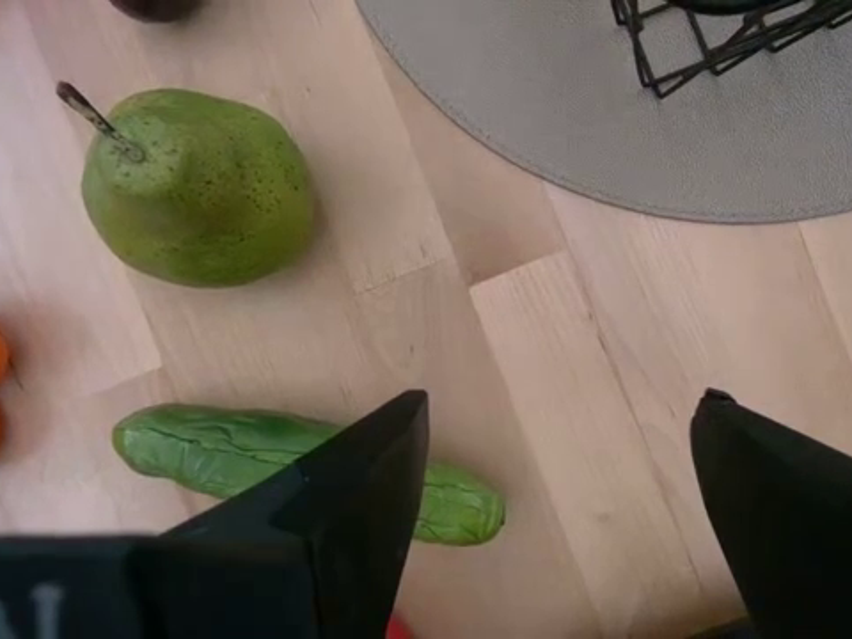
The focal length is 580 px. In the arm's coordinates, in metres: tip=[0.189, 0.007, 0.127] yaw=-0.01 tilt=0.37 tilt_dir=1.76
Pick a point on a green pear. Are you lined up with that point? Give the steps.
Green pear: pixel (196, 171)
Where the gripper would land: (557, 365)
Gap right in the picture ≈ -0.111 m
Gap up in the picture ≈ 0.065 m
Picture right, in the arm's axes = (cos(yaw), sin(yaw)) = (cos(-0.01), sin(-0.01)) = (1.000, -0.010)
Picture up, in the arm's axes = (-sin(yaw), cos(yaw)) = (0.010, 1.000)
Move = gap right × picture right + gap up × picture up = -0.111 × (1.000, -0.010) + 0.065 × (0.010, 1.000) = (-0.110, 0.066) m
Target = tip + move = (0.189, 0.007) + (-0.110, 0.066) = (0.079, 0.073) m
Length of the move = √((-0.110)² + 0.066²) = 0.128 m
Lined up (within 0.02 m)? 0.128 ≥ 0.02, so no
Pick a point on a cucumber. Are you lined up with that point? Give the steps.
Cucumber: pixel (208, 446)
Where the gripper would land: (557, 365)
Gap right in the picture ≈ -0.131 m
Gap up in the picture ≈ -0.028 m
Picture right, in the arm's axes = (cos(yaw), sin(yaw)) = (cos(-0.01), sin(-0.01)) = (1.000, -0.010)
Picture up, in the arm's axes = (-sin(yaw), cos(yaw)) = (0.010, 1.000)
Move = gap right × picture right + gap up × picture up = -0.131 × (1.000, -0.010) + (-0.028) × (0.010, 1.000) = (-0.131, -0.027) m
Target = tip + move = (0.189, 0.007) + (-0.131, -0.027) = (0.058, -0.020) m
Length of the move = √((-0.131)² + (-0.027)²) = 0.134 m
Lined up (within 0.02 m)? 0.134 ≥ 0.02, so no
